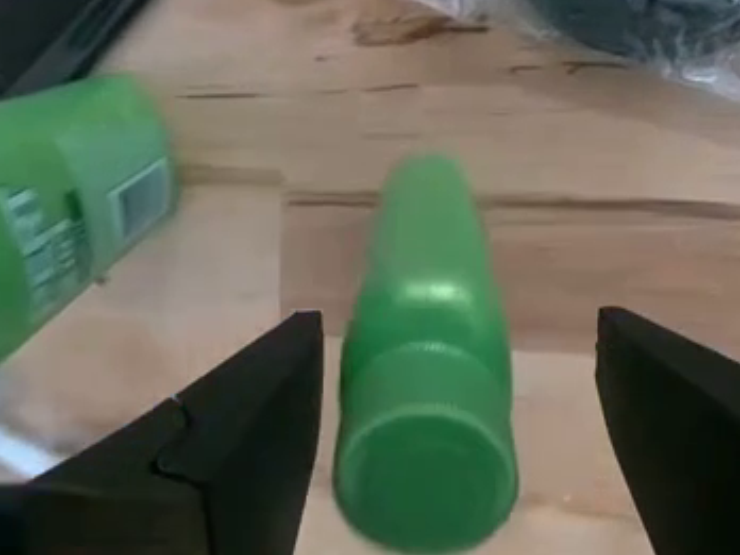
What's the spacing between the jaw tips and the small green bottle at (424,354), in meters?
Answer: 0.023 m
